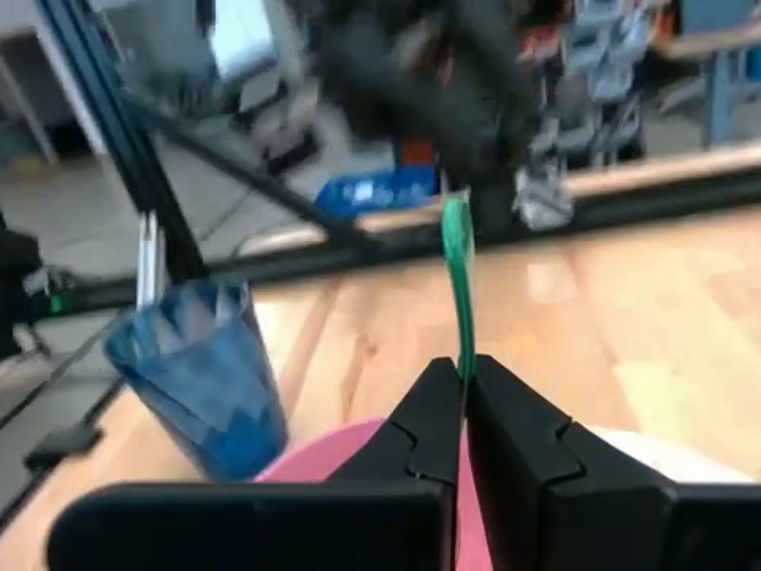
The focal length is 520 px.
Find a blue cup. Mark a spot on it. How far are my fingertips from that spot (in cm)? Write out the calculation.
Where the fingertips would meet: at (457, 376), depth: about 10.9 cm
Blue cup: at (186, 351), depth: about 28.7 cm
Forward = object depth - fingertip depth = 28.7 - 10.9 = 17.8 cm
Right of the fingertips: about -13.5 cm
Down from the fingertips: about 1.6 cm
Total distance = sqrt(forward^2 + right^2 + down^2) = sqrt(17.8^2 + (-13.5)^2 + 1.6^2) = 22.4 cm
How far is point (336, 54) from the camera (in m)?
0.219
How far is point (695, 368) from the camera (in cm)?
33.7
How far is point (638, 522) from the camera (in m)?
0.039
